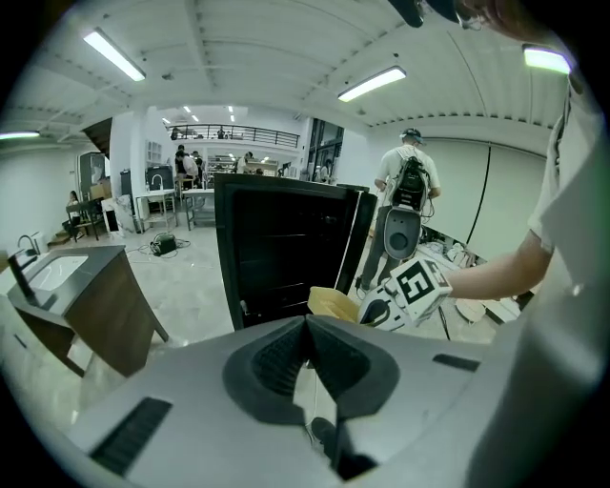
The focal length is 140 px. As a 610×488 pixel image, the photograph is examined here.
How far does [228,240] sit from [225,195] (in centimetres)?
9.7

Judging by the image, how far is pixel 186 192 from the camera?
82.55 inches

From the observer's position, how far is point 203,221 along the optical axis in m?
2.691

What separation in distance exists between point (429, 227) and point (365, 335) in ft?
10.833

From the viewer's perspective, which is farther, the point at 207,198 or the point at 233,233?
the point at 207,198

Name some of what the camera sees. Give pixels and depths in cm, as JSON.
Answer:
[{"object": "fridge", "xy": [286, 249], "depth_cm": 47.5}]

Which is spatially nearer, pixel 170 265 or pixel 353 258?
pixel 353 258

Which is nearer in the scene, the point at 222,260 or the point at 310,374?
the point at 222,260

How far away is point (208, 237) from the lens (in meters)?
2.181

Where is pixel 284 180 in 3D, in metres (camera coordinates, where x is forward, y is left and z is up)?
(0.290, 0.041, 0.135)

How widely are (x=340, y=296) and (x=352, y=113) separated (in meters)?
3.948

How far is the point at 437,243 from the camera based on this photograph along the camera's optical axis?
2.158 metres

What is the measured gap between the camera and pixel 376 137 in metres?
2.894

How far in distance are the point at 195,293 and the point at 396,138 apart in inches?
173.54

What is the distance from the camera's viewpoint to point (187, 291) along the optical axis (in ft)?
3.672

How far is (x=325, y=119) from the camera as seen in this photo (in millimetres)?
2647

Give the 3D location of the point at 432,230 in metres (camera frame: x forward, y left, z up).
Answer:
(2.260, -2.512, 0.271)

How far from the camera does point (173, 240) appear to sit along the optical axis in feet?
5.378
